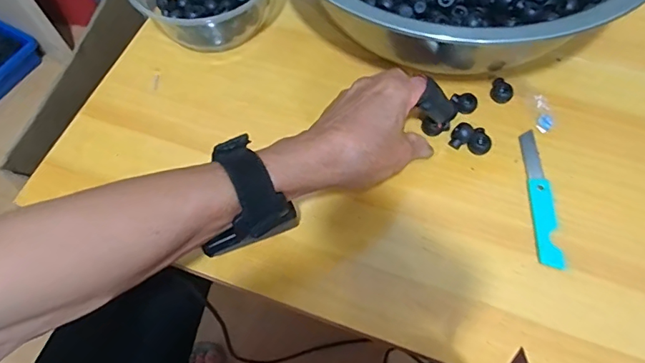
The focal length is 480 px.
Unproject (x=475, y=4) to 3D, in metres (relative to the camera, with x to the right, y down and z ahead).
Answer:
(0.131, -0.152, 0.412)

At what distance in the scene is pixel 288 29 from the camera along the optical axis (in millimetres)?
475

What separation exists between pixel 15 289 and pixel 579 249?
35.4cm

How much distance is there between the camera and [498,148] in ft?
1.307

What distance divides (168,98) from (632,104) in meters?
0.410

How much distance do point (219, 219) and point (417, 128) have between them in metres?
0.208

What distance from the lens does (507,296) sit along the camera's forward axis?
341mm

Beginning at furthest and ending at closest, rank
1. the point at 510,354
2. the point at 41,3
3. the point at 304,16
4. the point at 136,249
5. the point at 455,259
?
the point at 41,3 > the point at 304,16 > the point at 455,259 > the point at 510,354 > the point at 136,249

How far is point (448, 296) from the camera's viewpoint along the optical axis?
1.126ft

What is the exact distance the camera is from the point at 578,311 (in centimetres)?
33.5

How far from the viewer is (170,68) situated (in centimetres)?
45.4

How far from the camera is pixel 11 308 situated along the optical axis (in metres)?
0.214

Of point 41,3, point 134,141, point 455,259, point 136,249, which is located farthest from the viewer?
point 41,3

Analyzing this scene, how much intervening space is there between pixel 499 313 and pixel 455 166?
4.74 inches

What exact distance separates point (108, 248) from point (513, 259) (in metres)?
0.274

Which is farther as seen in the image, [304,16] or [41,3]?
[41,3]

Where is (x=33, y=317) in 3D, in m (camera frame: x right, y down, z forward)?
(-0.135, 0.064, 0.225)

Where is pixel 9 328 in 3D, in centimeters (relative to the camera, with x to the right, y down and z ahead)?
(-14.6, 6.9, 22.4)

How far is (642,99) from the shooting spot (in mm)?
413

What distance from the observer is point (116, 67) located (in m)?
0.458

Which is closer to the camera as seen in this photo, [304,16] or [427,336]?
[427,336]

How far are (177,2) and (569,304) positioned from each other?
430mm

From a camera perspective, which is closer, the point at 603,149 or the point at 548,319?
the point at 548,319
